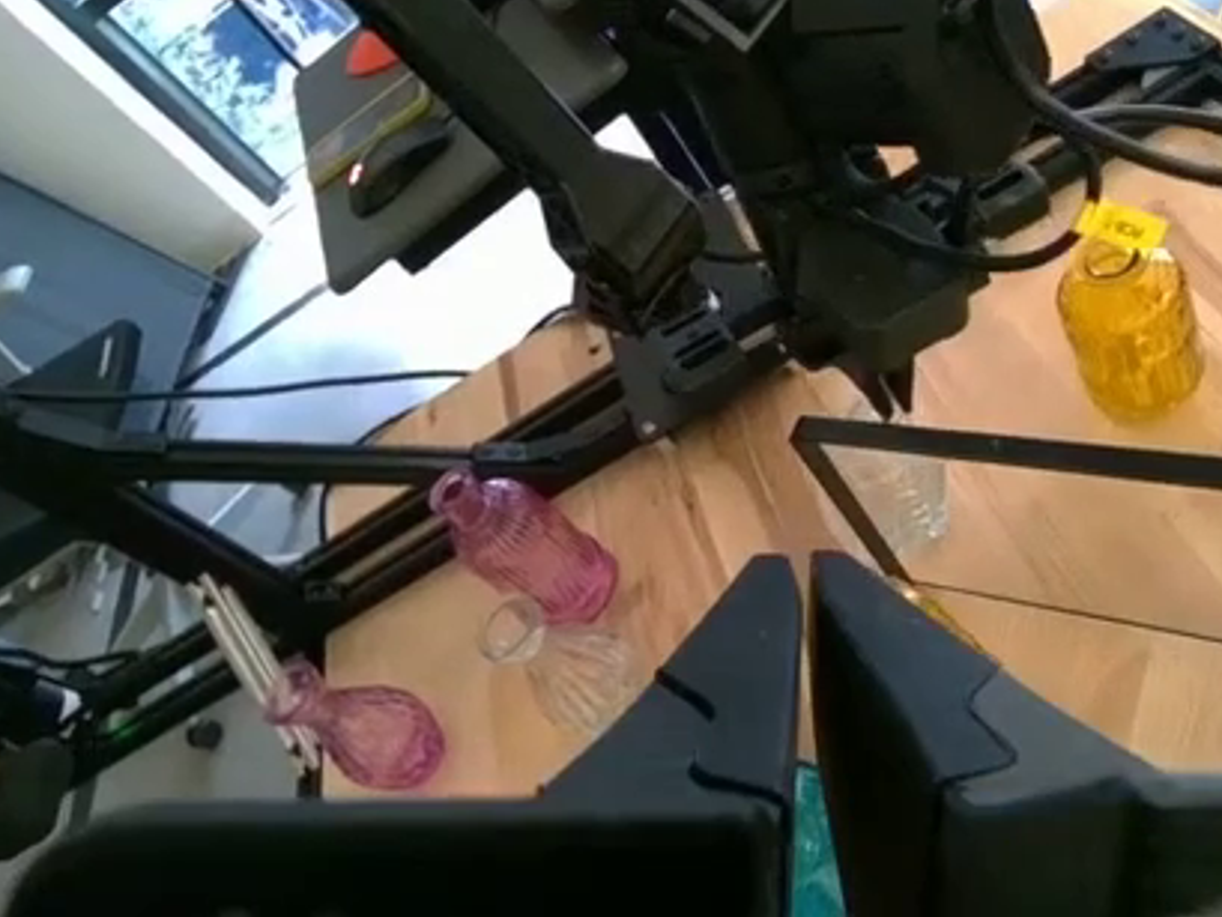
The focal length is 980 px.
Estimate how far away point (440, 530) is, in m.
0.716
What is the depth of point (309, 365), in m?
2.687
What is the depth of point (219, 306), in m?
3.278
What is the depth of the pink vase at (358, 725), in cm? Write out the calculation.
Actual size ≈ 11.2 cm
Edge pixels: (278, 685), (438, 765)
Apparent size = √((438 − 278)² + (765 − 685)²) = 179 px
Depth = focal length × actual size / apparent size = 980 × 11.2 / 179 = 61.3 cm
